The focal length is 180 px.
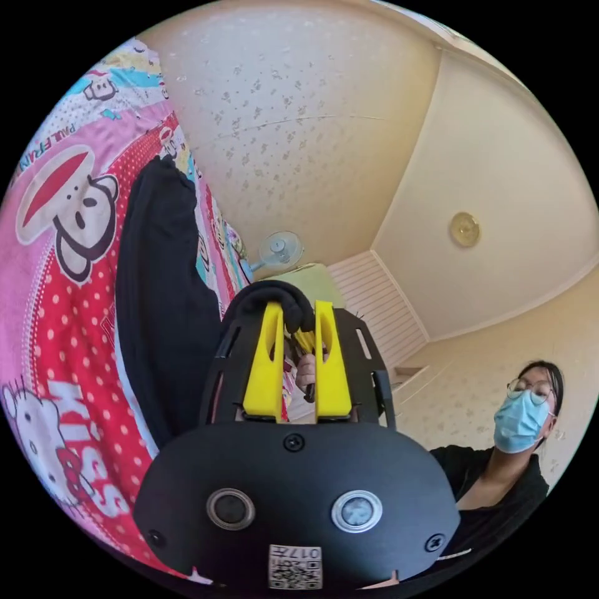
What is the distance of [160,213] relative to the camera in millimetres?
277

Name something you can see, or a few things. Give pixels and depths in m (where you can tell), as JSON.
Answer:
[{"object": "round ceiling light", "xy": [465, 229]}, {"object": "standing fan", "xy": [279, 249]}, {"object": "black pants", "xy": [162, 299], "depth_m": 0.240}]

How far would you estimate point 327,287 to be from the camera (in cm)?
262.6

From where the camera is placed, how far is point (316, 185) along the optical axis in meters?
1.44

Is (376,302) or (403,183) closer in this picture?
(403,183)

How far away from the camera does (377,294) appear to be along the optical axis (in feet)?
9.28

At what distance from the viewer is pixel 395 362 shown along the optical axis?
253.2cm

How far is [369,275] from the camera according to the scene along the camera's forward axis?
2908mm

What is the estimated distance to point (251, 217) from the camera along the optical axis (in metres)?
1.48

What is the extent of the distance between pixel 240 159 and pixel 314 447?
150.8cm

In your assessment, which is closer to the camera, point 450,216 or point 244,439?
point 244,439

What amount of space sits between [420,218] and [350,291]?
1554mm

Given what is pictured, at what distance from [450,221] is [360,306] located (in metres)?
1.83

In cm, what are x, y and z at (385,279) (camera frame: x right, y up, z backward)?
(144.0, 45.9, -287.0)

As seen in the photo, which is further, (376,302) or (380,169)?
(376,302)

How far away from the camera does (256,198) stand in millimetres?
1327

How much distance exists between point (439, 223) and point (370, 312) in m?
1.69

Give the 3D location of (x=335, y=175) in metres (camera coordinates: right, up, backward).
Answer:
(0.310, 1.246, -1.392)
